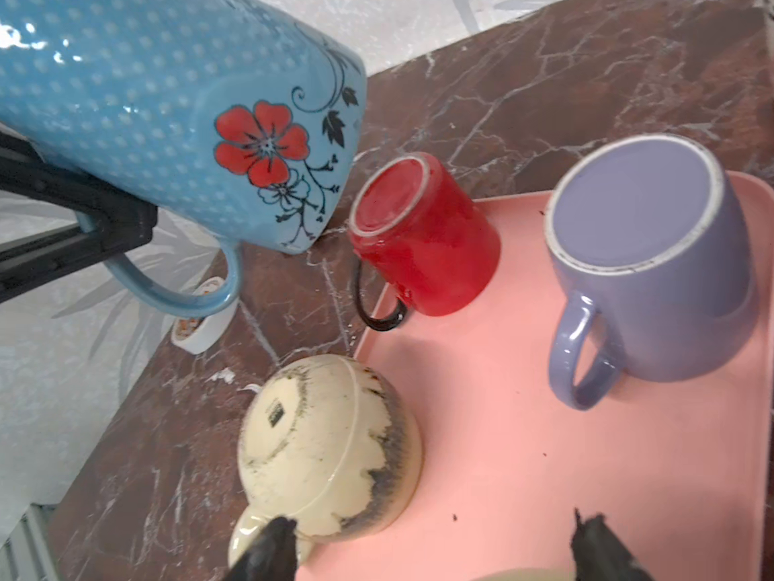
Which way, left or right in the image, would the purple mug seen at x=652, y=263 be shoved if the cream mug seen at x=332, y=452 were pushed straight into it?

right

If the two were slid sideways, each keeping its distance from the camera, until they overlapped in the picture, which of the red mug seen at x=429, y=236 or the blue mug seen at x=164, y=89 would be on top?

the blue mug

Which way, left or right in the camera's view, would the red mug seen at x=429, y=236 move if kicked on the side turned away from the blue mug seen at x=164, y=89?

left

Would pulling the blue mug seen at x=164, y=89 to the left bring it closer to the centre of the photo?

no

